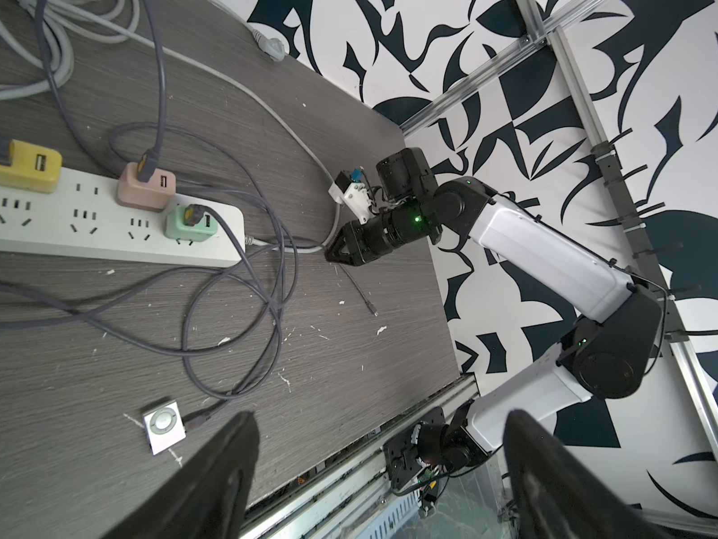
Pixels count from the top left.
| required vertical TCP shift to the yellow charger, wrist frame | up 1.8 inches |
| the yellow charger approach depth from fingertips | 6.7 inches |
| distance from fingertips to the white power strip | 13.5 inches |
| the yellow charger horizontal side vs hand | left |
